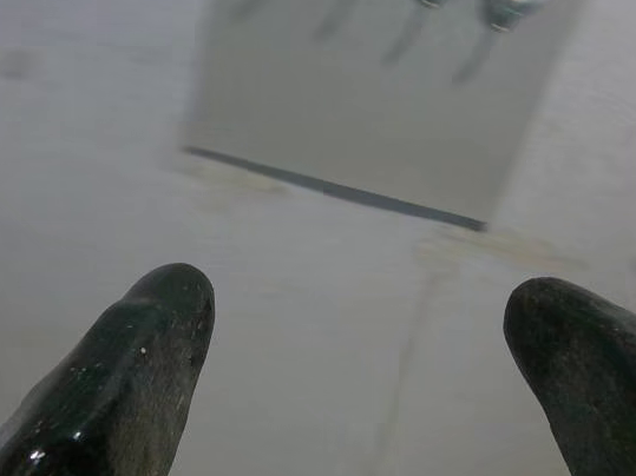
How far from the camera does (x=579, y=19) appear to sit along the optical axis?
0.401 m

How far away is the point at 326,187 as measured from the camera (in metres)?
0.434

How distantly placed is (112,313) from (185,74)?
0.363 metres

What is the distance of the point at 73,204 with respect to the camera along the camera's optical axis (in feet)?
1.404

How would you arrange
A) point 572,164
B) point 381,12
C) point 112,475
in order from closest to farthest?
1. point 112,475
2. point 381,12
3. point 572,164

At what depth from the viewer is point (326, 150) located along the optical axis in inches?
16.64

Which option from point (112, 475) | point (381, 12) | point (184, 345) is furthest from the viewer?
point (381, 12)

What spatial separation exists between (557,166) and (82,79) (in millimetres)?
421

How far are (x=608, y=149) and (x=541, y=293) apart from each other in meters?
0.426

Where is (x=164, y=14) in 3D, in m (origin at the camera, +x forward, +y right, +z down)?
(0.384, -0.120, -0.176)

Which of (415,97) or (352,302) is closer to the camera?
(415,97)

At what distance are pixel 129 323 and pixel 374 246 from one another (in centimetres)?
39.2

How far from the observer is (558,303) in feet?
0.281

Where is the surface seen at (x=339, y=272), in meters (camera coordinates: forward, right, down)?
(0.462, 0.021, 0.033)

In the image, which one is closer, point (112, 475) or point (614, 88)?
point (112, 475)

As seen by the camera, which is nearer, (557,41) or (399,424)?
(557,41)

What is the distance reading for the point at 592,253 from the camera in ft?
1.552

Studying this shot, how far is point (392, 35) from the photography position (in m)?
0.394

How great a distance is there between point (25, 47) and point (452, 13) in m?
0.342

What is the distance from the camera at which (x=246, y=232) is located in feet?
1.458

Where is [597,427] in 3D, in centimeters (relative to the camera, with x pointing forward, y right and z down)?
(7.2, 4.3, 2.9)

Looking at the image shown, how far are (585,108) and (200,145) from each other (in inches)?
13.49

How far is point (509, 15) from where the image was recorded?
0.395 meters
